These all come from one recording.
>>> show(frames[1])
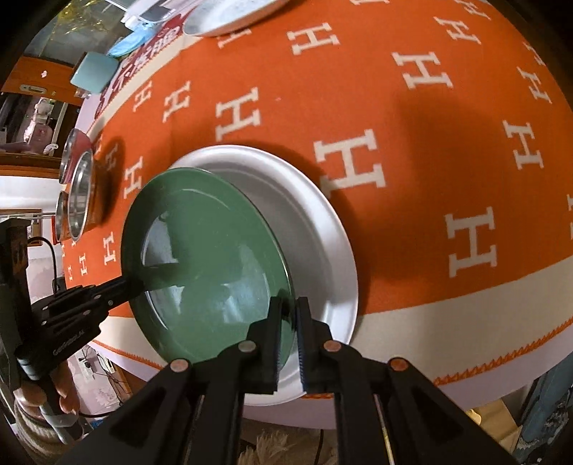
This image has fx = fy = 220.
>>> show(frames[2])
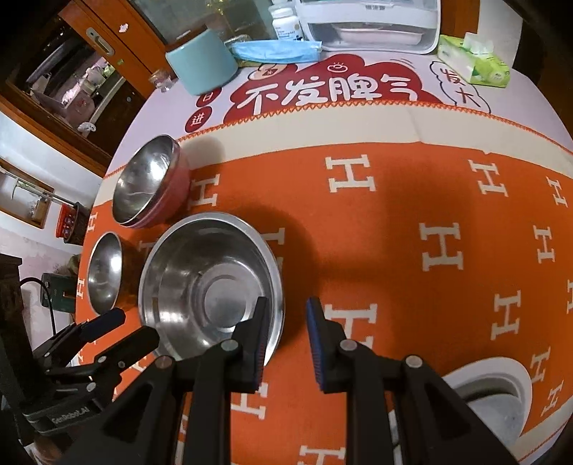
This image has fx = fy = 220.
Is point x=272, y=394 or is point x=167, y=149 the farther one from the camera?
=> point x=167, y=149
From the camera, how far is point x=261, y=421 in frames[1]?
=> ~19 centimetres
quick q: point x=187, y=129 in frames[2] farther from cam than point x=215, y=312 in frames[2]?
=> yes
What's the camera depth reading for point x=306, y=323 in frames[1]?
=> ~9 centimetres
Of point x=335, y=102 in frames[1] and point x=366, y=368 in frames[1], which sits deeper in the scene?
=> point x=335, y=102 in frames[1]
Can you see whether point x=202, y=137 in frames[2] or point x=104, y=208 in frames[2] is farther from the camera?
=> point x=104, y=208 in frames[2]
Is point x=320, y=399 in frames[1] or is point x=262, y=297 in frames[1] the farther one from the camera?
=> point x=320, y=399 in frames[1]
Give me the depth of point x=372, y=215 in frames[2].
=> ~19 centimetres
